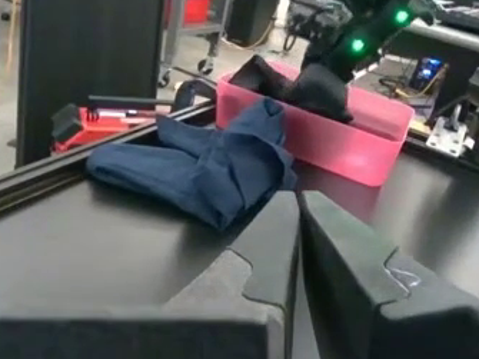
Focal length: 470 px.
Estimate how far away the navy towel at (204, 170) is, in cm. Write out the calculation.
True size ≈ 17.7 cm
Edge pixels: (116, 185), (291, 156)
Apparent size = √((291 − 116)² + (185 − 156)²) = 177 px
Distance from the camera = focal length × true size ÷ apparent size = 470 × 17.7 ÷ 177 = 47.0 cm
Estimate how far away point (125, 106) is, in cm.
175.1
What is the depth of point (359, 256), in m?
0.071
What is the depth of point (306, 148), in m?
0.592
